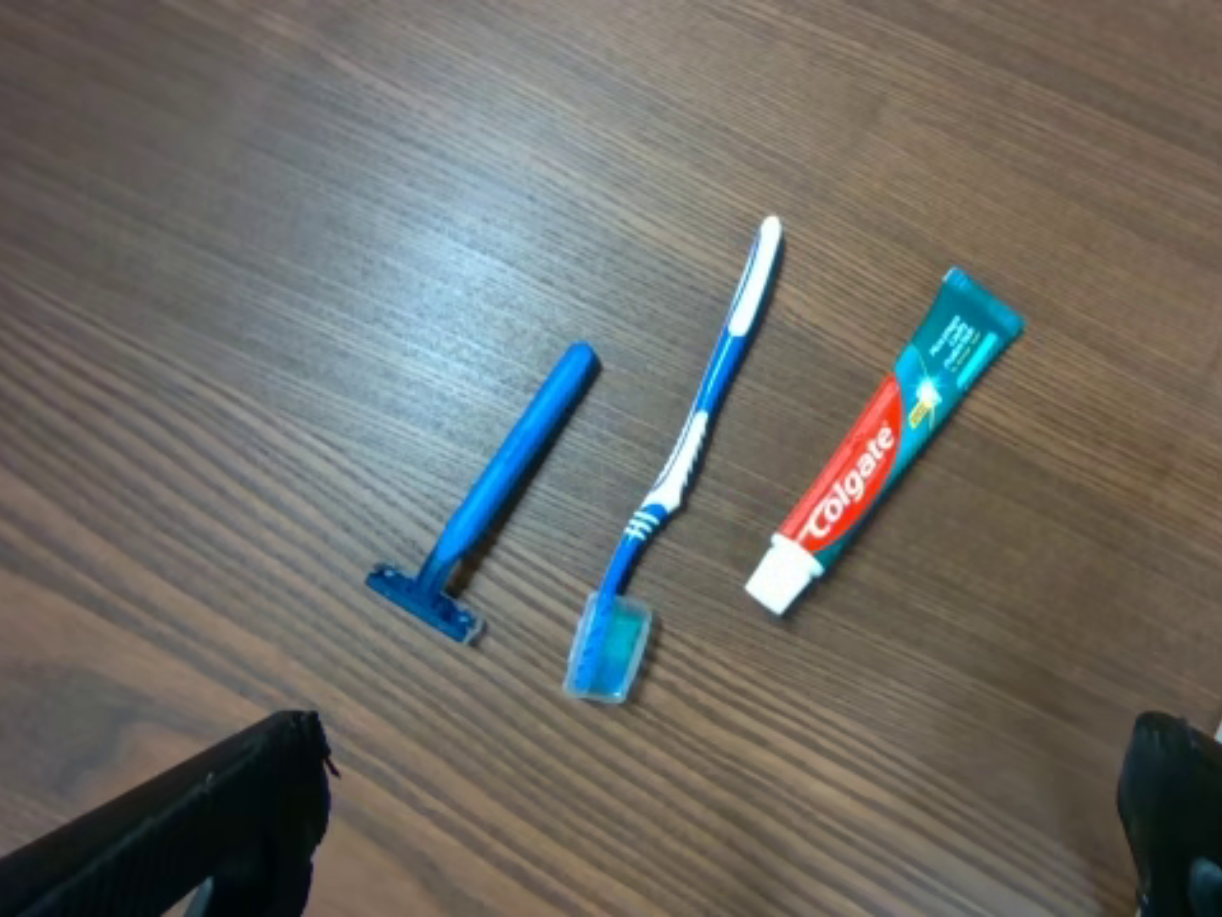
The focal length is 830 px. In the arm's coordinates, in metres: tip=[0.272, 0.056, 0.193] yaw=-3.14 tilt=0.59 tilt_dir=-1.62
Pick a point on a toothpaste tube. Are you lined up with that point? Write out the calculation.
Toothpaste tube: at (968, 329)
Where the gripper would land: (704, 632)
Error right in the image ≈ 0.095 m
Error up in the image ≈ 0.112 m
Image right, in the arm's axes = (cos(yaw), sin(yaw)) = (cos(-3.14), sin(-3.14)) = (-1.000, -0.002)
Image up, in the arm's axes = (-sin(yaw), cos(yaw)) = (0.002, -1.000)
Move = error right × image right + error up × image up = 0.095 × (-1.000, -0.002) + 0.112 × (0.002, -1.000) = (-0.095, -0.112) m
Target = tip + move = (0.272, 0.056) + (-0.095, -0.112) = (0.177, -0.056) m
Distance to move = √((-0.095)² + (-0.112)²) = 0.147 m
Lined up (within 0.02 m)? 0.147 ≥ 0.02, so no
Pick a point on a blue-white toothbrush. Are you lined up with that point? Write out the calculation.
Blue-white toothbrush: at (612, 635)
Where the gripper would land: (704, 632)
Error right in the image ≈ -0.032 m
Error up in the image ≈ 0.000 m
Image right, in the arm's axes = (cos(yaw), sin(yaw)) = (cos(-3.14), sin(-3.14)) = (-1.000, -0.002)
Image up, in the arm's axes = (-sin(yaw), cos(yaw)) = (0.002, -1.000)
Move = error right × image right + error up × image up = -0.032 × (-1.000, -0.002) + 0.000 × (0.002, -1.000) = (0.032, 0.000) m
Target = tip + move = (0.272, 0.056) + (0.032, 0.000) = (0.304, 0.056) m
Distance to move = √(0.032² + 0.000²) = 0.032 m
Lined up (within 0.02 m)? 0.032 ≥ 0.02, so no
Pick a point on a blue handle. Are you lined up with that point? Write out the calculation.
Blue handle: at (561, 390)
Where the gripper would land: (704, 632)
Error right in the image ≈ -0.053 m
Error up in the image ≈ 0.085 m
Image right, in the arm's axes = (cos(yaw), sin(yaw)) = (cos(-3.14), sin(-3.14)) = (-1.000, -0.002)
Image up, in the arm's axes = (-sin(yaw), cos(yaw)) = (0.002, -1.000)
Move = error right × image right + error up × image up = -0.053 × (-1.000, -0.002) + 0.085 × (0.002, -1.000) = (0.053, -0.085) m
Target = tip + move = (0.272, 0.056) + (0.053, -0.085) = (0.325, -0.029) m
Distance to move = √(0.053² + (-0.085)²) = 0.100 m
Lined up (within 0.02 m)? 0.100 ≥ 0.02, so no
